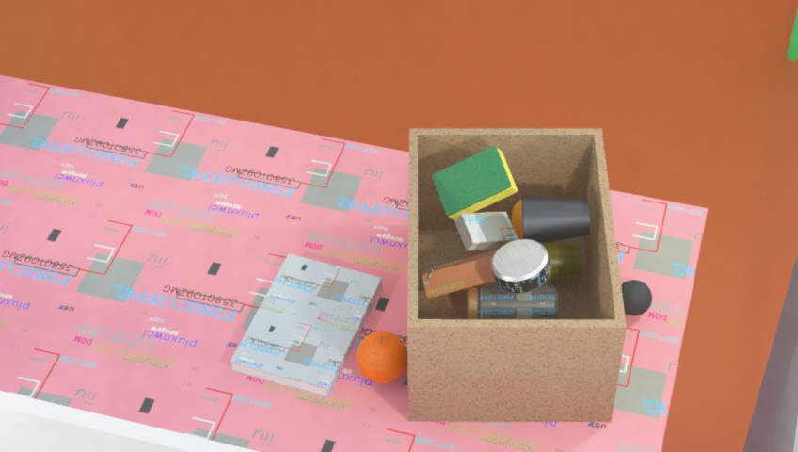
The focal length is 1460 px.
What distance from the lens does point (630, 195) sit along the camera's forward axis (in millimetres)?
2485

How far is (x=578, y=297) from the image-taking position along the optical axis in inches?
91.59

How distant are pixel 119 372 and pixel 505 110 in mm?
1695

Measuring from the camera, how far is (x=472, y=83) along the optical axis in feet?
12.356

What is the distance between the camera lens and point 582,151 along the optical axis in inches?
90.35

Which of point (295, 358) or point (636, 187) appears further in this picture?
point (636, 187)

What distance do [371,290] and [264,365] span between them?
218mm

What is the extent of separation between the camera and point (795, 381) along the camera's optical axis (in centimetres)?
205.0

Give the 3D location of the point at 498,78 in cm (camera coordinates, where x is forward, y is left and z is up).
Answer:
(377.8, -25.7, 38.1)

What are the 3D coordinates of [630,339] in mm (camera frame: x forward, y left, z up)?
(2270, -359, -176)

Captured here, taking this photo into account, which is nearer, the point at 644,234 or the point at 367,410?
the point at 367,410

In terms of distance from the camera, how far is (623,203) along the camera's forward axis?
2.472 meters

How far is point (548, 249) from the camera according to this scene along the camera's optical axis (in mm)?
2309

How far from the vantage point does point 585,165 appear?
2317 mm

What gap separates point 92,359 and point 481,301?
0.606 meters

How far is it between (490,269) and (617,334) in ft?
0.892

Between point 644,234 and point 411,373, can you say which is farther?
point 644,234
